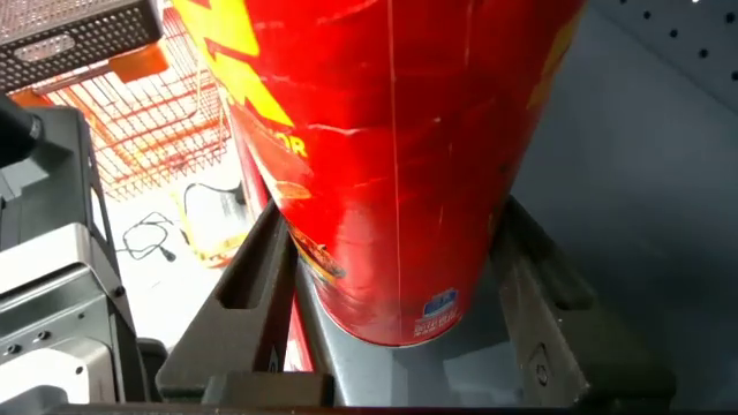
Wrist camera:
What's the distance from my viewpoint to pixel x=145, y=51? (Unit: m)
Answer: 0.588
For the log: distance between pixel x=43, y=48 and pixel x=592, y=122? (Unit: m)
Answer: 0.663
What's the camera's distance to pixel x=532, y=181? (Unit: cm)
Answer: 24.1
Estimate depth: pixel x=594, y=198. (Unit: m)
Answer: 0.230
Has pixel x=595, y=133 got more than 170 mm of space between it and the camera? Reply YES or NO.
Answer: YES
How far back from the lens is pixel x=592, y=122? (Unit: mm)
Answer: 259
